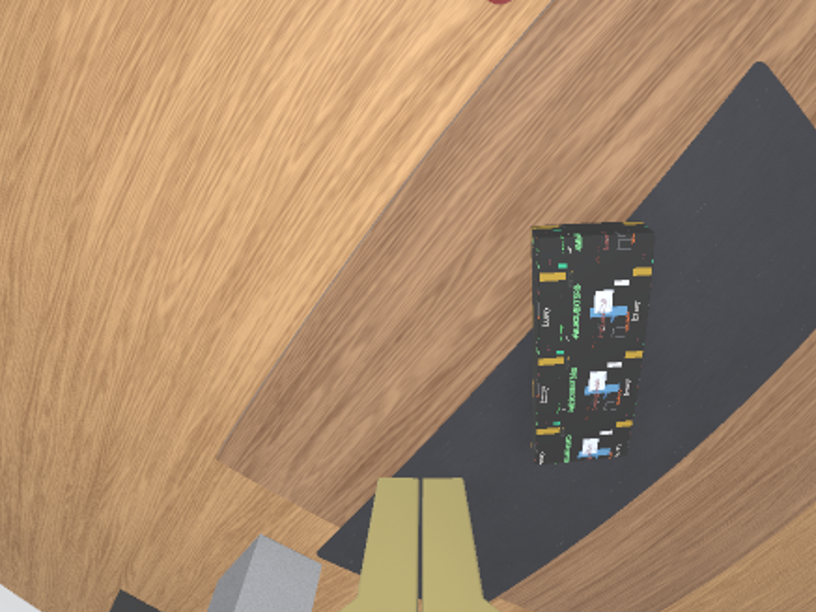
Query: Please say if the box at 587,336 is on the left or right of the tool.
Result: right
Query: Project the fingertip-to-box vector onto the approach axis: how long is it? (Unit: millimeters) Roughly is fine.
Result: 244 mm
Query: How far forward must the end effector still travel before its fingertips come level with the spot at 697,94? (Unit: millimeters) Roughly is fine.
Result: 273 mm
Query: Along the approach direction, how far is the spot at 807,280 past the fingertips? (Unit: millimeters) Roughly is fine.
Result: 265 mm
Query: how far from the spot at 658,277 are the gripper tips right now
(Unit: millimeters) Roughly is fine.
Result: 338 mm
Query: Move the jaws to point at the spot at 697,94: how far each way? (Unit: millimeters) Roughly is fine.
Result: right 202 mm / up 89 mm
